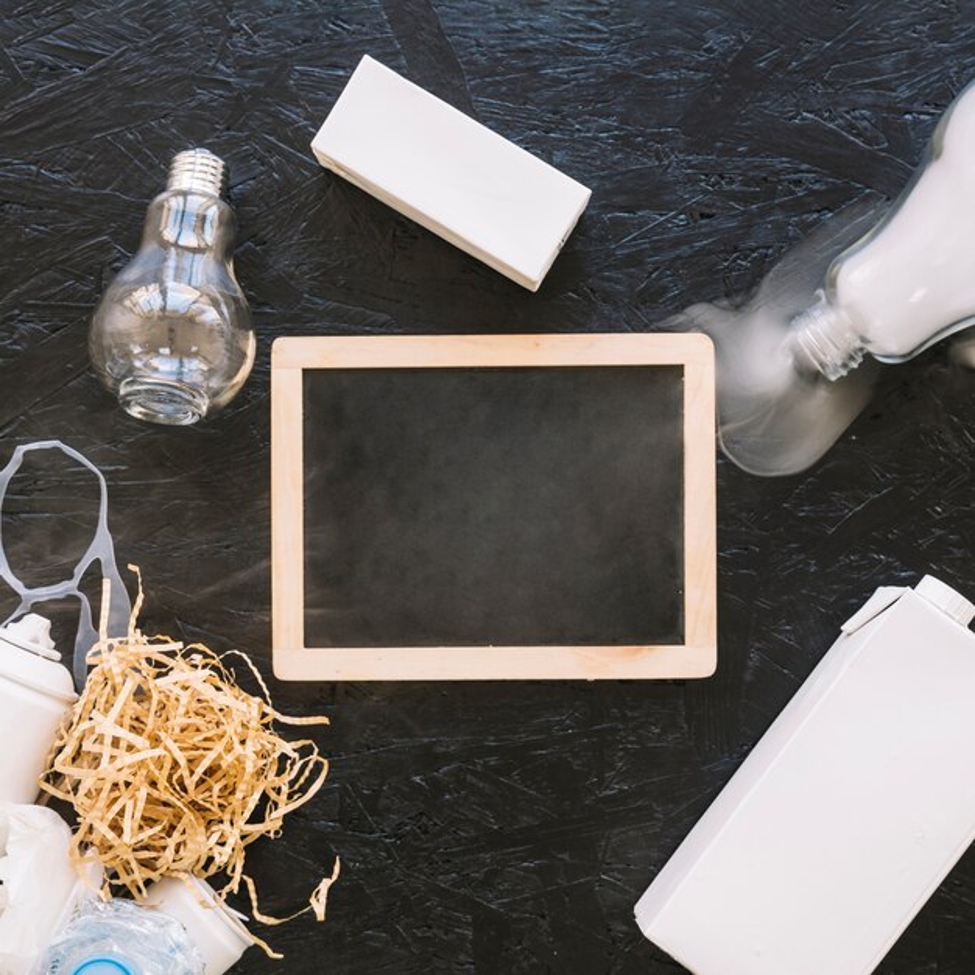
What's the range from the camera to the shredded straw paper nest? [millimetres]
705
From this vantage point, how far off is the wooden frame of chalkboard? [millimetres]
711
please estimate depth for the white rectangular block at 449,172
[millimetres]
692
Checking: how far is the clear glass light bulb at 176,306 from my camera right now? [millimetres]
679
